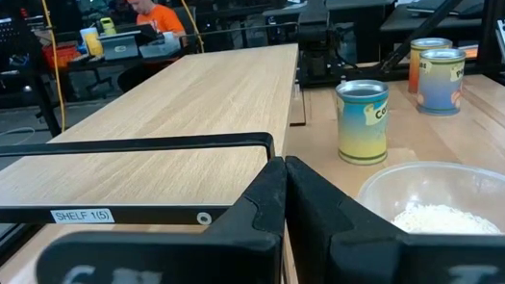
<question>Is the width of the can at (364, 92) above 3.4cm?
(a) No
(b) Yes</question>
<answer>(b) Yes</answer>
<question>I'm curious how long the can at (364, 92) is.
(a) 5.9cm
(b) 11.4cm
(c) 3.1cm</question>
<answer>(b) 11.4cm</answer>
